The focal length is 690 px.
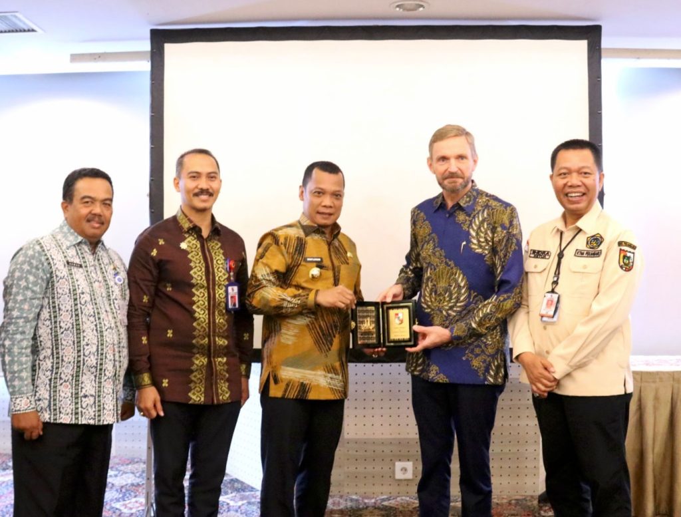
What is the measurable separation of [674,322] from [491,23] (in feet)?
8.53

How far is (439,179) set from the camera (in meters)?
3.04

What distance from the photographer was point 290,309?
2.93m

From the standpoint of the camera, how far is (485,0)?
3.86 meters

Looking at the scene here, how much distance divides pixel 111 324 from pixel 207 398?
504 mm

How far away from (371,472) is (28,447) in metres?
2.34

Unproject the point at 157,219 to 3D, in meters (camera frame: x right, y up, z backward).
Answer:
(-1.09, 0.23, -4.12)

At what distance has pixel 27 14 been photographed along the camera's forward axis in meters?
3.99

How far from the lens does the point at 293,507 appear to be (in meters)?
3.10

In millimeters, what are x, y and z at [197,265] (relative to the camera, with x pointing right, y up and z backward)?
(-604, -28, -2924)

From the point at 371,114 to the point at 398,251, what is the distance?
2.73 feet

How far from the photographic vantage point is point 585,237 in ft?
9.32

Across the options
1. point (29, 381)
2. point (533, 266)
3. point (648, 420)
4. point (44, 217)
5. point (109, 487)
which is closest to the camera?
point (29, 381)

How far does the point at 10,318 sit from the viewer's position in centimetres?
253

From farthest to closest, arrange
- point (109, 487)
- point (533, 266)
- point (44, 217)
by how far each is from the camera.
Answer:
point (44, 217), point (109, 487), point (533, 266)

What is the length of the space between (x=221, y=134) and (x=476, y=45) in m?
1.61

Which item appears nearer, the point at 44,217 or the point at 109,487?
the point at 109,487

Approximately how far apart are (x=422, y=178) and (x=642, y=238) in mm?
2022

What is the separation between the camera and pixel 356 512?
425 centimetres

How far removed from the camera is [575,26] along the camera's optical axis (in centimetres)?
413

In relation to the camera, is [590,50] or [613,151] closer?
[590,50]

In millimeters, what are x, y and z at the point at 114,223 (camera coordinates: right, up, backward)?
(-1830, 285, -5586)

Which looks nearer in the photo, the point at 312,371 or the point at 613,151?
the point at 312,371
